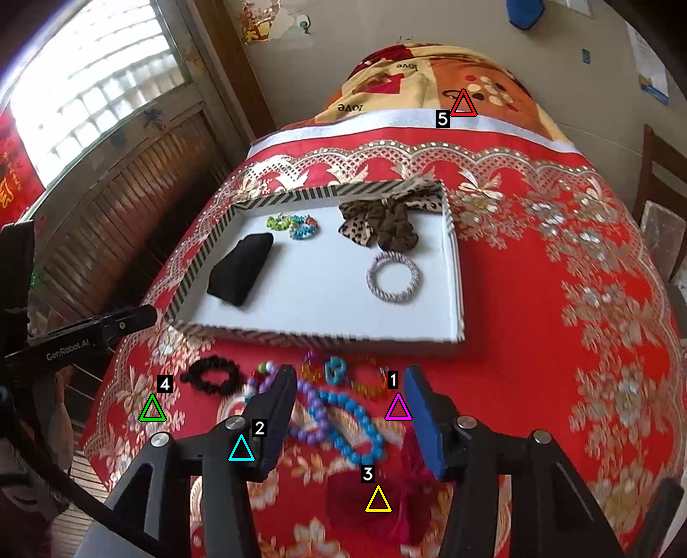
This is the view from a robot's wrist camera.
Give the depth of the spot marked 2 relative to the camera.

Around 6.8 cm.

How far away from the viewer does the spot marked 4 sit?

It's about 24.8 cm away.

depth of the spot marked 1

19.9 cm or so.

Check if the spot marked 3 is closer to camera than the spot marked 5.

Yes.

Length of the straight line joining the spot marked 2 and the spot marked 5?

Best guess: 58.0 cm.

